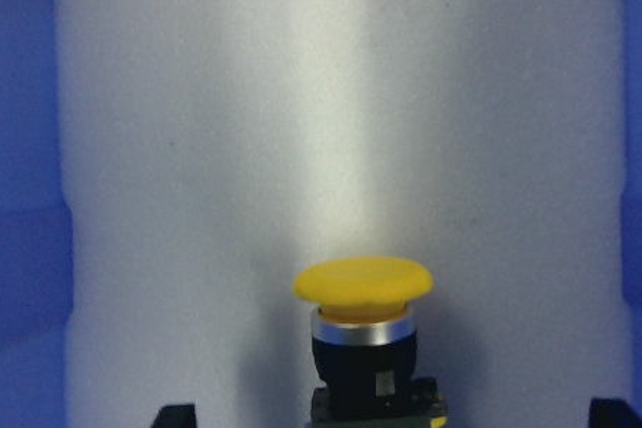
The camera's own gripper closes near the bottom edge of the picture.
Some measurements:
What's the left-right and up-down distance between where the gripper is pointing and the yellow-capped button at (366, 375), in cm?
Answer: Move 0.5 centimetres left and 0.5 centimetres up to align with the yellow-capped button at (366, 375).
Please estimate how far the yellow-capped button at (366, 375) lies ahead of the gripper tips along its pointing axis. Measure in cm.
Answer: Approximately 1.4 centimetres.
